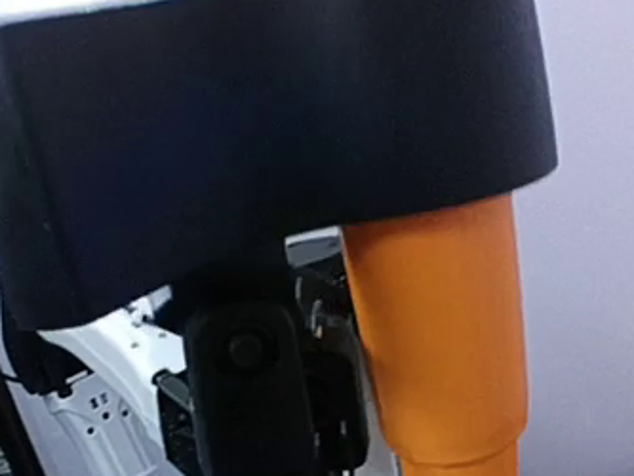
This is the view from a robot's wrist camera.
Of the point at 170,130 and the point at 320,332, the one with the larger depth is the point at 320,332.
By my estimate, the point at 44,282 is 0.089 m from the camera.
Between the point at 492,248 and the point at 334,410, the one that lies farther from the camera is the point at 334,410.
Looking through the camera, the point at 364,10 is about 0.081 m away.
The camera's distance to the point at 494,103 comes out to 0.083 m.
